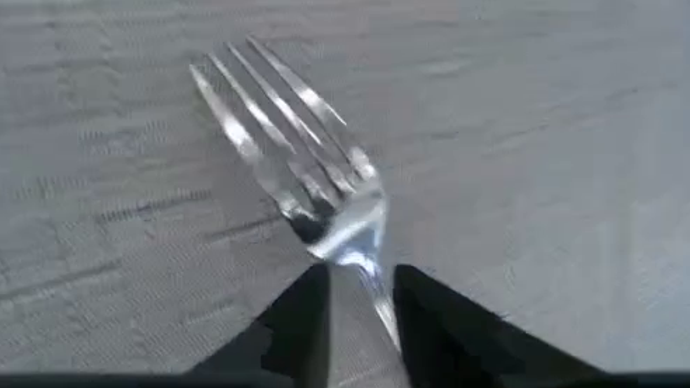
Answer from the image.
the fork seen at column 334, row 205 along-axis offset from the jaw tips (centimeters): 4.3
